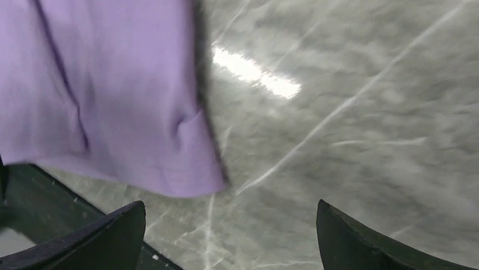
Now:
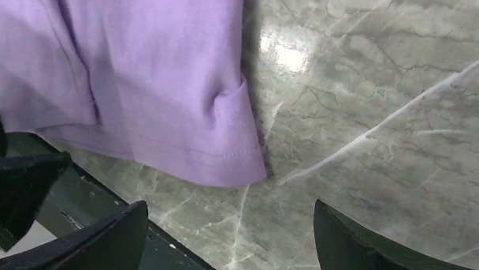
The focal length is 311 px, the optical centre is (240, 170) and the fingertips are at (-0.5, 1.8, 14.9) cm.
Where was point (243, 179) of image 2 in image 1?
[207, 190]
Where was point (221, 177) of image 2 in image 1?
[190, 189]
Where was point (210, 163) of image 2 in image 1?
[180, 178]
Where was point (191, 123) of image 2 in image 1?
[161, 146]
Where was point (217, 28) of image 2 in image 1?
[175, 71]
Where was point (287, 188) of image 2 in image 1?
[243, 197]
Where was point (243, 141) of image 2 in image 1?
[203, 158]
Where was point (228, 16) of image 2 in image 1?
[183, 62]
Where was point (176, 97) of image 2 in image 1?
[149, 126]
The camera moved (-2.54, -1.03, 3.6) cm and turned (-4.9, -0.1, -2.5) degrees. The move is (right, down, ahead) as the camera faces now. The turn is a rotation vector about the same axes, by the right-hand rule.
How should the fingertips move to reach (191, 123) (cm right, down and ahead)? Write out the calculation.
In image 1: (161, 146)
Lens distortion: small
Corrected for the turn = (161, 146) rotated by (4.9, 0.1, 2.5) degrees = (162, 116)
Disparity in x = 162 − 191 = -29 px
Pixels from centre = 162 − 240 = -78 px
Depth = (focal length × move right − pixels from centre × move ahead) ÷ disparity = (311 × (-2.54) − (-78) × 3.6) ÷ (-29) = (-789.94 − (-280.8)) ÷ (-29) = -509.14 ÷ (-29) = 17.6 cm
Right of the camera = (x − centre x) × depth ÷ focal length = (191 − 240) × 17.6 ÷ 311 = -2.8 cm
Down from the camera = (y − centre y) × depth ÷ focal length = (123 − 170) × 17.6 ÷ 311 = -2.7 cm
From the fingertips = (right, down, depth) − fingertips = (-2.8, -2.7, 17.6) − (-0.5, 1.8, 14.9) = (-2.3, -4.5, 2.7) cm
Would the fingertips close on that exact spot? no
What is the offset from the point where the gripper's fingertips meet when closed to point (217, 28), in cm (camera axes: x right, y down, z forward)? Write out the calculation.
In image 1: (175, 71)
Lens distortion: small
Corrected for the turn = (175, 71) rotated by (4.9, 0.1, 2.5) degrees = (179, 38)
Disparity in x = 179 − 217 = -38 px
Pixels from centre = 179 − 240 = -61 px
Depth = (focal length × move right − pixels from centre × move ahead) ÷ disparity = (311 × (-2.54) − (-61) × 3.6) ÷ (-38) = (-789.94 − (-219.6)) ÷ (-38) = -570.34 ÷ (-38) = 15.0 cm
Right of the camera = (x − centre x) × depth ÷ focal length = (217 − 240) × 15.0 ÷ 311 = -1.1 cm
Down from the camera = (y − centre y) × depth ÷ focal length = (28 − 170) × 15.0 ÷ 311 = -6.8 cm
From the fingertips = (right, down, depth) − fingertips = (-1.1, -6.8, 15.0) − (-0.5, 1.8, 14.9) = (-0.6, -8.6, 0.1) cm
Would the fingertips close on that exact spot? no
